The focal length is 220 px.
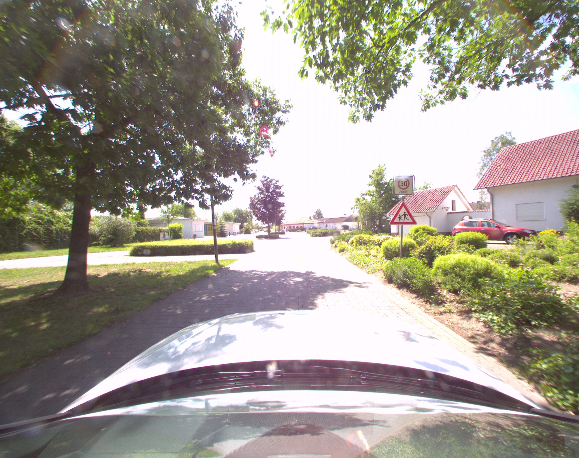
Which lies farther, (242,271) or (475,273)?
(242,271)

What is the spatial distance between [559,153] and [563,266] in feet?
60.3

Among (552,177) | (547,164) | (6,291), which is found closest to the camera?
(6,291)

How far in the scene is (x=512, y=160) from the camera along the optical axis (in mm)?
19061

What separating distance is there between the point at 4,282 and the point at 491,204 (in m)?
28.2

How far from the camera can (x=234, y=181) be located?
7.53 meters

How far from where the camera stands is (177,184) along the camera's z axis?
767 cm

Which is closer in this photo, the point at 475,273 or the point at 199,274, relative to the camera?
the point at 475,273

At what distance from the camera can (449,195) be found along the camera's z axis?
21279 millimetres

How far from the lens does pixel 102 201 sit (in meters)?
6.18

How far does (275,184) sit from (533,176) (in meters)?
30.0

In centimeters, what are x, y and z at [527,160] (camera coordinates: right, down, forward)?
(1945, -554, 1801)

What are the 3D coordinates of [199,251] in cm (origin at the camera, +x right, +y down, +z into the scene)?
(-589, 147, 1354)

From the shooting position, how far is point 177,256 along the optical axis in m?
12.5

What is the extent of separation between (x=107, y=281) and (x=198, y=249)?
7.02 metres

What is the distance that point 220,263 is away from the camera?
388 inches

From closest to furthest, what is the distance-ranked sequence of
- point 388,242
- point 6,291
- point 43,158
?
1. point 43,158
2. point 6,291
3. point 388,242

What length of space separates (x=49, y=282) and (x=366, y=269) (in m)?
9.79

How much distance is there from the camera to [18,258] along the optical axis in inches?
482

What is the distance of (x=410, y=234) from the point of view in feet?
34.0

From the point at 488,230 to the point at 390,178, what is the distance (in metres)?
17.9

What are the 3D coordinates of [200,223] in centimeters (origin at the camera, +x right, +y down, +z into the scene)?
(-1877, -94, 4386)

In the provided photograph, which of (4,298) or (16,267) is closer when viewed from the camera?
(4,298)
